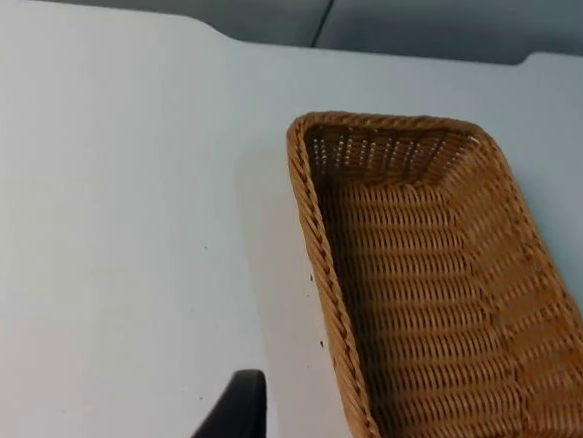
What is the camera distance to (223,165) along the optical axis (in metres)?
0.522

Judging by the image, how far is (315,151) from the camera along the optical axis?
50.9 centimetres

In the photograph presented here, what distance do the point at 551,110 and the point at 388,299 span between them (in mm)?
366

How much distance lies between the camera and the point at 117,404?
388 millimetres

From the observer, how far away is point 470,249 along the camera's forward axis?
0.535m

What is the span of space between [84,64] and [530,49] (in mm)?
563

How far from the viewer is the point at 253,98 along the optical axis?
0.577m

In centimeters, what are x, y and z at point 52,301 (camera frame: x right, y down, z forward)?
(-15.9, 5.5, 41.3)

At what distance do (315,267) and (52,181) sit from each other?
0.209 meters

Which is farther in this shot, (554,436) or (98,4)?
(98,4)

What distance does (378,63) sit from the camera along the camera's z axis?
661 mm

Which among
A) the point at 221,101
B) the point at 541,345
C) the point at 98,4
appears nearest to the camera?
the point at 541,345

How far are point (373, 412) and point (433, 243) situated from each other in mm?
166

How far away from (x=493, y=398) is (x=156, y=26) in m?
0.442

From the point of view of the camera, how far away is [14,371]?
38.1 cm

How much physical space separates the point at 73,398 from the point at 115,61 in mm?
302

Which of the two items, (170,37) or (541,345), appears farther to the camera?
(170,37)

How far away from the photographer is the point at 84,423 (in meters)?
0.376

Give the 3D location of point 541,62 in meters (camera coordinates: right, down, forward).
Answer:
(0.303, -0.189, 0.755)

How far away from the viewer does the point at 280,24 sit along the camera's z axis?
2.259 ft

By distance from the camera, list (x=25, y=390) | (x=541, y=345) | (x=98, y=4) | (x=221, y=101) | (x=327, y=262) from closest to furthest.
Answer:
(x=25, y=390), (x=327, y=262), (x=541, y=345), (x=221, y=101), (x=98, y=4)

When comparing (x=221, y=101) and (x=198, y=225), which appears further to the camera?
(x=221, y=101)

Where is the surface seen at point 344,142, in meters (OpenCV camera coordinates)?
(0.044, -0.064, 0.513)
